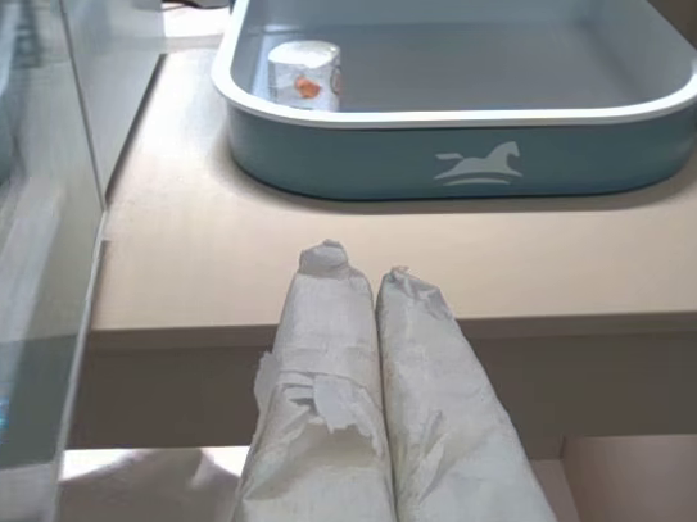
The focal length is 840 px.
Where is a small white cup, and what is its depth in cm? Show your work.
Pixel: (303, 75)
Edge pixels: (262, 76), (340, 76)
Apparent size = 340 - 262 = 78 px
Physical size ~ 5.6 cm
Distance = focal length * physical size / apparent size = 840 * 5.6 / 78 = 60.3 cm
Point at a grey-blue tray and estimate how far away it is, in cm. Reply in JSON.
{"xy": [476, 154], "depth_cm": 53.5}
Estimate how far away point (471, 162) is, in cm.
53.7
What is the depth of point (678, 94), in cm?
53.9
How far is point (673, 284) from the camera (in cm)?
47.6
